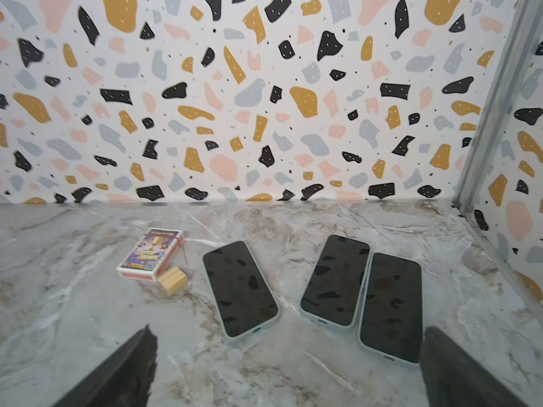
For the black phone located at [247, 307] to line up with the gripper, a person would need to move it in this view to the right.
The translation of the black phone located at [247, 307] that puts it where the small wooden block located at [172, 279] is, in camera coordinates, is 0.114 m to the left, 0.023 m up and 0.037 m forward.
